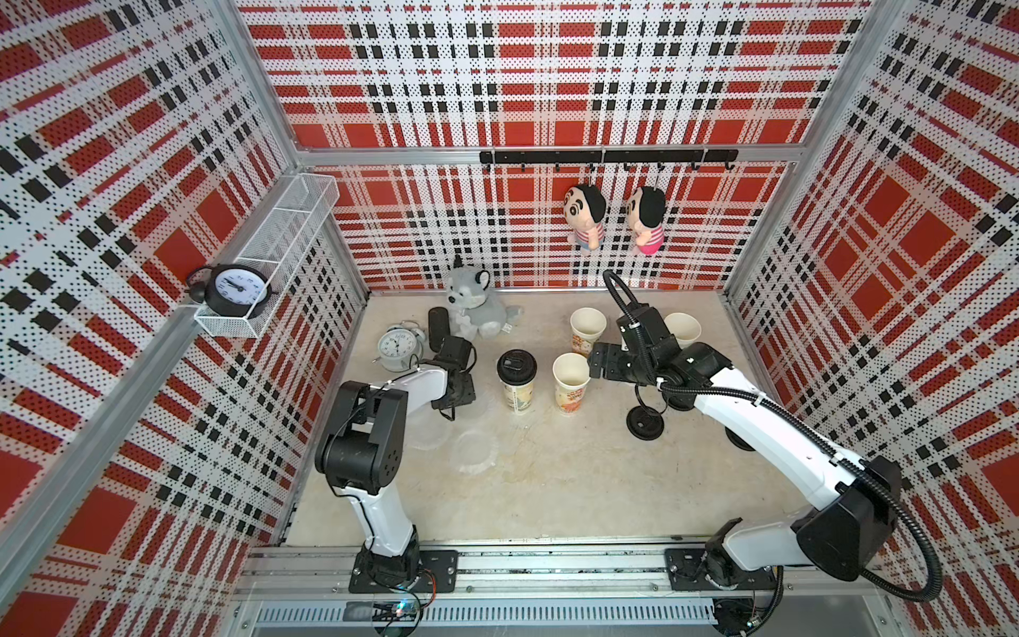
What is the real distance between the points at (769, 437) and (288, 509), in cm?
96.4
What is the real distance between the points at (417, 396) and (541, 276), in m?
0.748
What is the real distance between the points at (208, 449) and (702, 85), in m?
1.183
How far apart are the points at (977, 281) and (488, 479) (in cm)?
90.8
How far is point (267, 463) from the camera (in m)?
0.827
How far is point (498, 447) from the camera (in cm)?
91.5
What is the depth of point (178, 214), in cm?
62.7
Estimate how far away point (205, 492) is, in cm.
67.3
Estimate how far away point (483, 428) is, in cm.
94.4
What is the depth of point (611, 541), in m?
0.805
